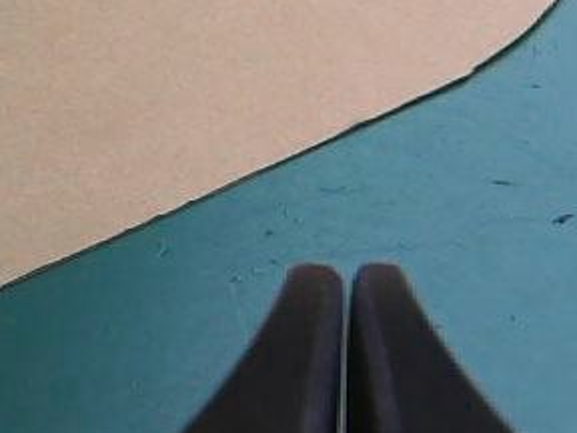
From the camera, how far is the spot at pixel x=397, y=61 in centimetres?
28.8
Now find how far the spot at pixel x=155, y=87 is from the spot at pixel x=215, y=355. (in centimetres)
8.0
Please determine how far apart the spot at pixel x=487, y=373 and the spot at pixel x=17, y=203 are. (in centimetres)
13.0
Could you tell me how far apart the spot at pixel x=397, y=61 and the spot at pixel x=489, y=227 really are in centimetres?
5.7
Please report the distance between the lens and the spot at pixel x=17, y=203. (in centimetres)
27.0
